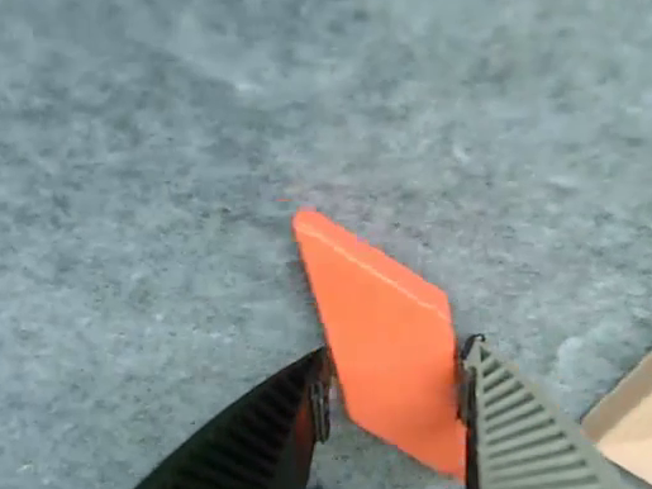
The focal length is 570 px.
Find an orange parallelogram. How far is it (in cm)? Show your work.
Position in the image: (386, 321)
Edges: (333, 359), (450, 324)
Apparent size = sqrt((450 - 333)^2 + (359 - 324)^2) = 122 px
Actual size ≈ 2.7 cm
Depth = focal length * actual size / apparent size = 570 * 2.7 / 122 = 12.6 cm
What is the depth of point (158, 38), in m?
0.100
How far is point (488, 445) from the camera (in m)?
0.093
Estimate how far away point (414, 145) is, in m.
0.108
